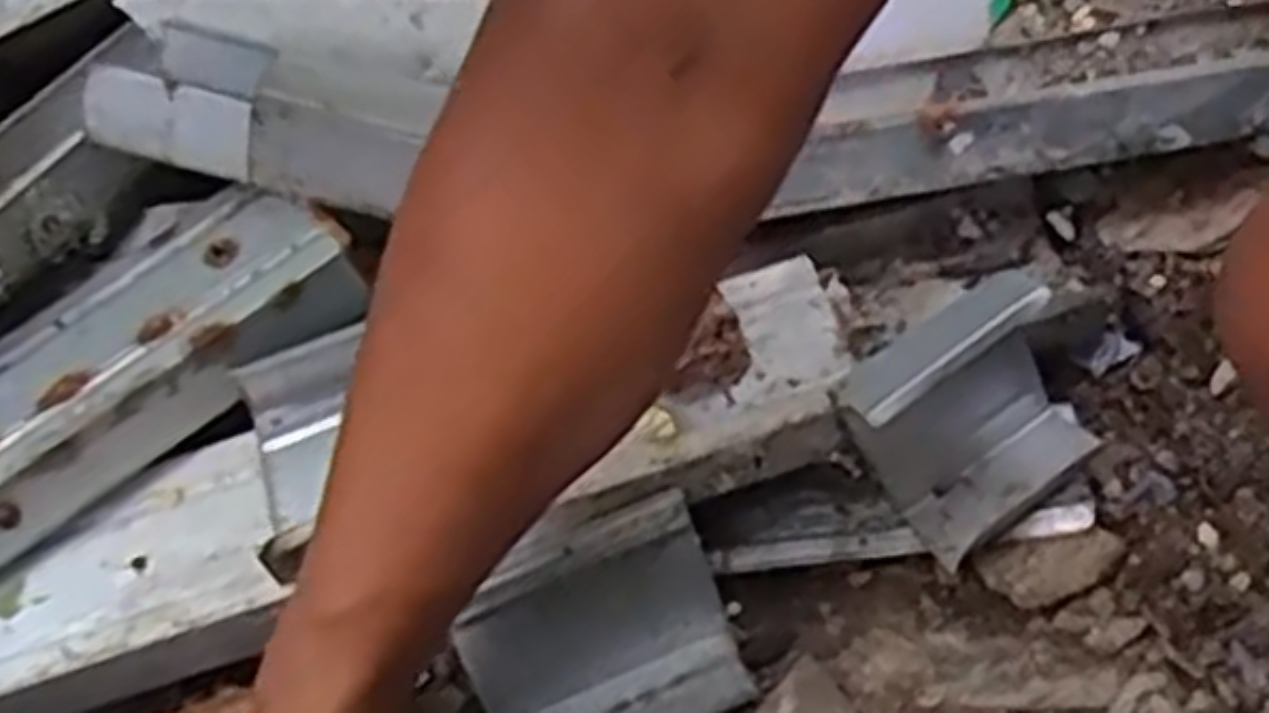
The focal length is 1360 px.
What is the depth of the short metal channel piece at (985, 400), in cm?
52.1
